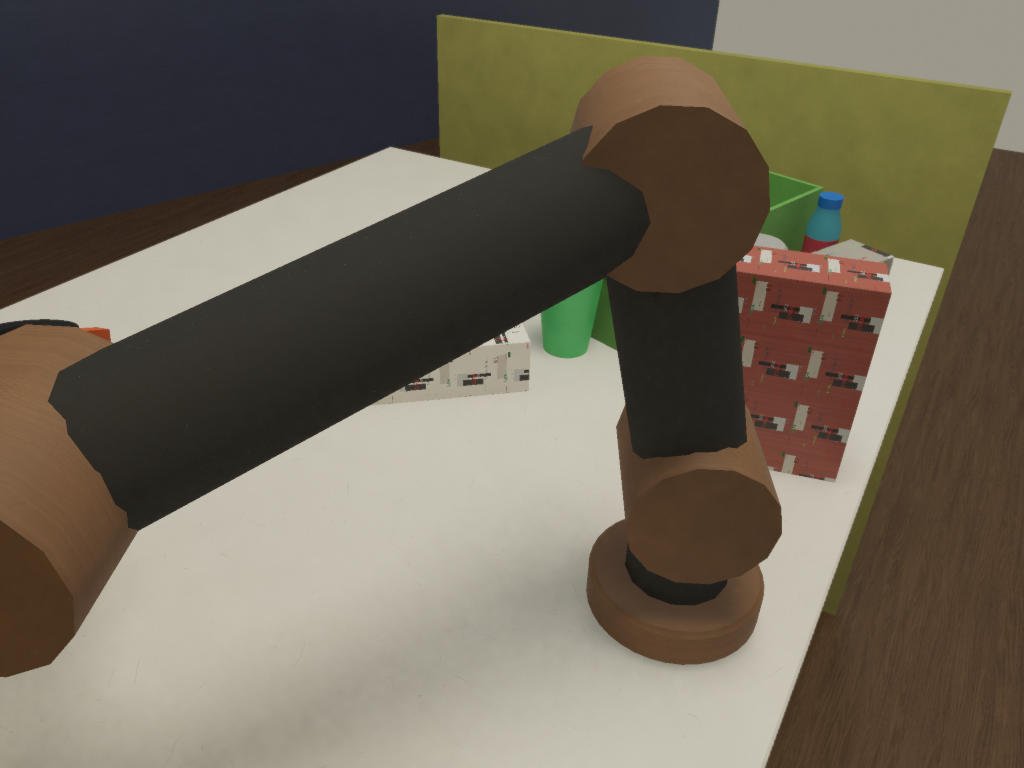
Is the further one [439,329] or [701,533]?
[701,533]

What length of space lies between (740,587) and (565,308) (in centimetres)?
39.8

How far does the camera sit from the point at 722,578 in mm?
581

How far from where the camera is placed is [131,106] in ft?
11.497

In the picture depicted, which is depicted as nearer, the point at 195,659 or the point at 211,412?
the point at 211,412

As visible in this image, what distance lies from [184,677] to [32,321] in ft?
0.896

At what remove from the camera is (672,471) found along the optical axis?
53.8cm

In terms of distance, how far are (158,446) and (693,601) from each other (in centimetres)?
41.2

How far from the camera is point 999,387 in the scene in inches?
103.48

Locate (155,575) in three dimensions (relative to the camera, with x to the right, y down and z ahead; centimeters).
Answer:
(-28.8, 15.5, 68.0)

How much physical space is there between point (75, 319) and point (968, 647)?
178.2cm

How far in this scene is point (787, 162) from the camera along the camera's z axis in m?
1.437

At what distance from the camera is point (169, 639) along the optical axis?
62.7cm

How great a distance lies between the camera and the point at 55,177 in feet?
11.223

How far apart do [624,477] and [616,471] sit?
21.7 centimetres

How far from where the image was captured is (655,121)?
16.31 inches

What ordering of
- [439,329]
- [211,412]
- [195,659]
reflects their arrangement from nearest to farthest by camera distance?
1. [211,412]
2. [439,329]
3. [195,659]

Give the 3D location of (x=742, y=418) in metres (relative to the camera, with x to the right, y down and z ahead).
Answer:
(0.152, 0.023, 0.555)

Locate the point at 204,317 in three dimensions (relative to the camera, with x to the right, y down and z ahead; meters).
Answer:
(-0.135, -0.029, 0.369)

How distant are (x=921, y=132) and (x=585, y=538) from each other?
974 millimetres

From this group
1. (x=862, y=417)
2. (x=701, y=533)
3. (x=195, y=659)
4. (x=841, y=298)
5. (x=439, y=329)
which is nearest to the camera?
(x=439, y=329)

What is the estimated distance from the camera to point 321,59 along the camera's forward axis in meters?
3.993
